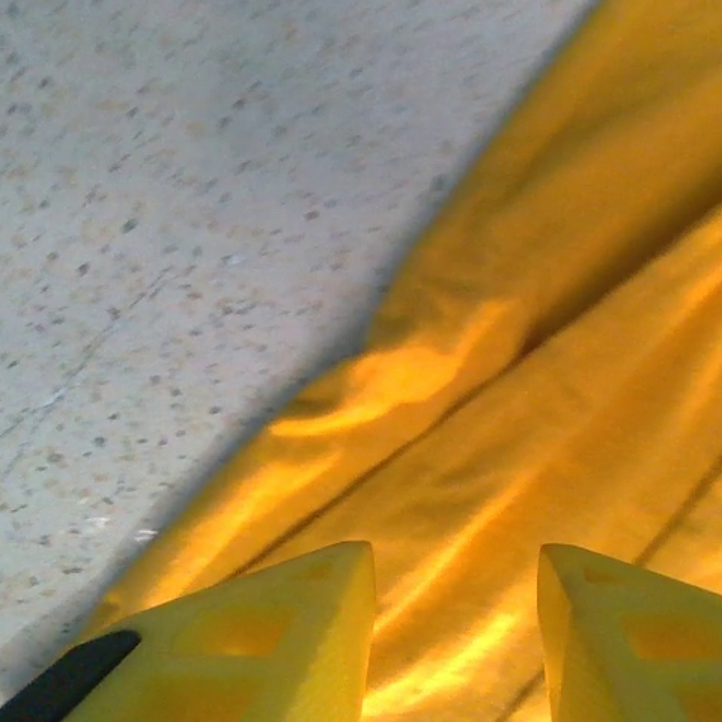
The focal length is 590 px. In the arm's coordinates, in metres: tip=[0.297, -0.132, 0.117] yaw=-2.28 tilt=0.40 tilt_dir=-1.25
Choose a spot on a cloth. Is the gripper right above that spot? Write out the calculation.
Cloth: at (646, 352)
Going straight down, the gripper lands at: (392, 427)
Error right in the picture ≈ 0.083 m
Error up in the picture ≈ 0.023 m
Picture right, in the arm's axes = (cos(yaw), sin(yaw)) = (cos(-2.28), sin(-2.28)) = (-0.651, -0.759)
Picture up, in the arm's axes = (-sin(yaw), cos(yaw)) = (0.759, -0.651)
Move = error right × picture right + error up × picture up = 0.083 × (-0.651, -0.759) + 0.023 × (0.759, -0.651) = (-0.037, -0.078) m
Target = tip + move = (0.297, -0.132) + (-0.037, -0.078) = (0.260, -0.210) m
Distance to move = √((-0.037)² + (-0.078)²) = 0.086 m
Lined up (within 0.02 m)? 0.086 ≥ 0.02, so no
